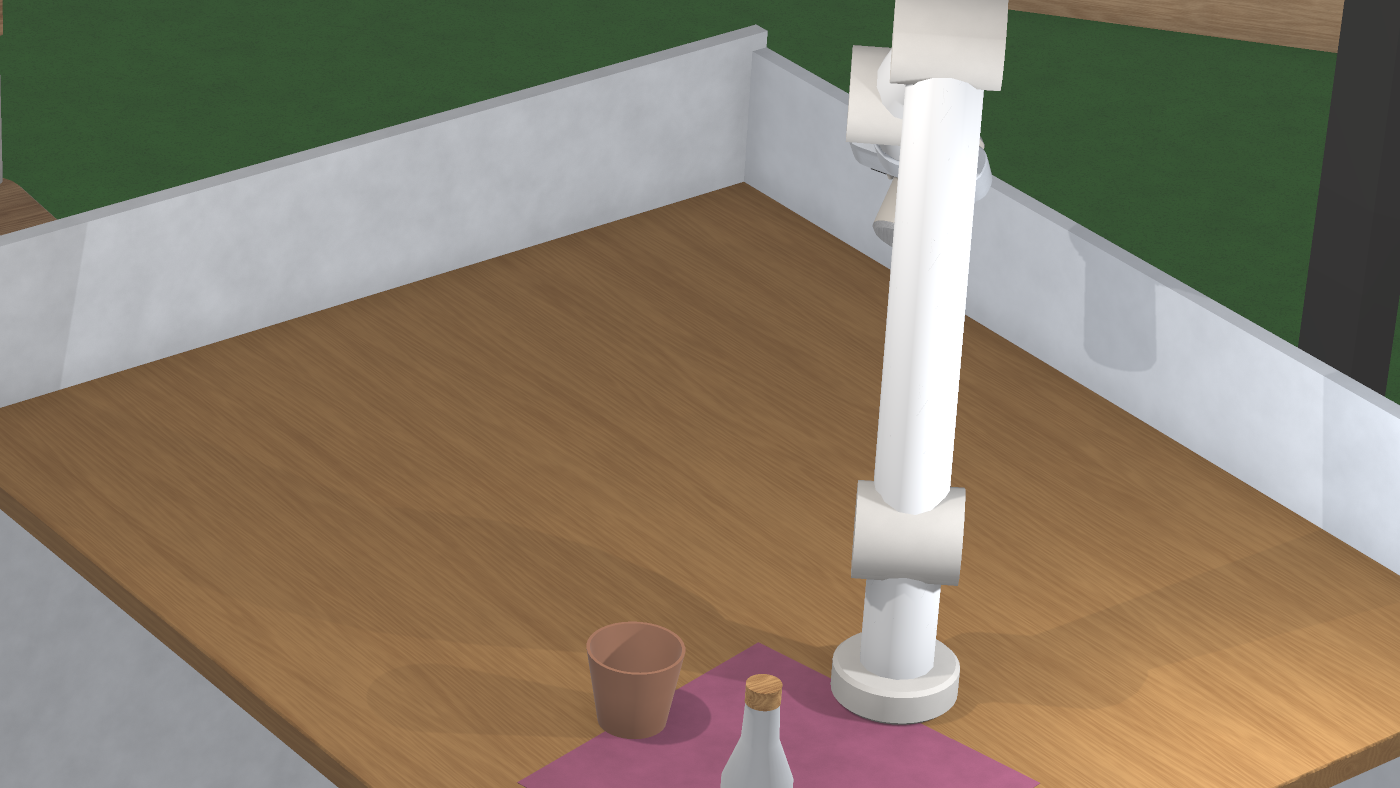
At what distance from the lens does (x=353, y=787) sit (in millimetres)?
3955

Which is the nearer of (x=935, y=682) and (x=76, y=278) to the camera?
(x=935, y=682)

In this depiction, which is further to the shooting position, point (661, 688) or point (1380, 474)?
point (1380, 474)

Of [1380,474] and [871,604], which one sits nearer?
[871,604]

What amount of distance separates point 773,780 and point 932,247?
514mm

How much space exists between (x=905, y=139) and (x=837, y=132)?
95.4cm

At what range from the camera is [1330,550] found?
4.378 metres

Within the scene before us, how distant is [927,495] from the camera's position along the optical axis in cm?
398.6

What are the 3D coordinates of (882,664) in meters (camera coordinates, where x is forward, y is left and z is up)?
(4.060, -0.165, -0.244)

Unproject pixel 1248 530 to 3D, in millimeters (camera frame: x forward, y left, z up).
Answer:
(4404, -537, -134)

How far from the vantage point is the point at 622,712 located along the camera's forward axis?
4001 mm

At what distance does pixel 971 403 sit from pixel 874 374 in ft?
0.363

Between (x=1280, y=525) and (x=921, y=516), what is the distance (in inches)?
22.37

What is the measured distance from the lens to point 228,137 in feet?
21.961

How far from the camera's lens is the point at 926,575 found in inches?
157.58

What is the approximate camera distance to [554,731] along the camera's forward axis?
402.4 cm

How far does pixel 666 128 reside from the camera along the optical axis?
16.106ft

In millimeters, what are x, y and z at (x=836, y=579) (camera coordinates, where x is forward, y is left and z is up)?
(4280, -130, -176)

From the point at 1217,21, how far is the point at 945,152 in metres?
3.385

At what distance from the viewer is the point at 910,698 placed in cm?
404.6

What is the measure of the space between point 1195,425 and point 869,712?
0.632 meters
